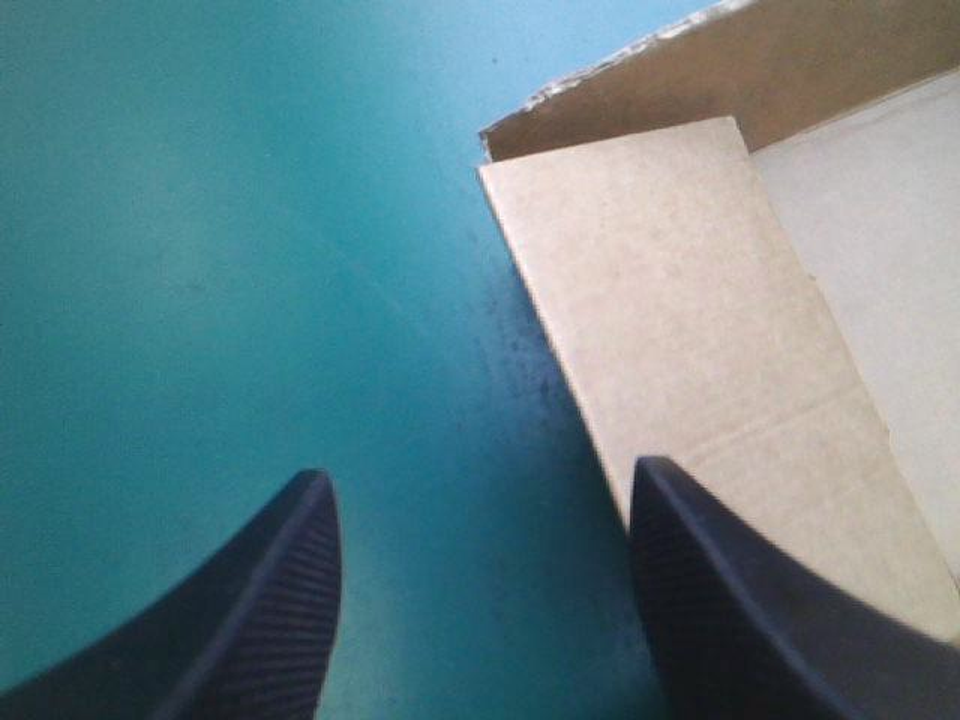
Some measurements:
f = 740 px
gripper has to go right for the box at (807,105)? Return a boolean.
true

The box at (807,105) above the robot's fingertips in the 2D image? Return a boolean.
true

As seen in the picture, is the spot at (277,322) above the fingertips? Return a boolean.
true

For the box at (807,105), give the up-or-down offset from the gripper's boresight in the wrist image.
5.0 centimetres up

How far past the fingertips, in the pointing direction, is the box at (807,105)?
17.4 centimetres

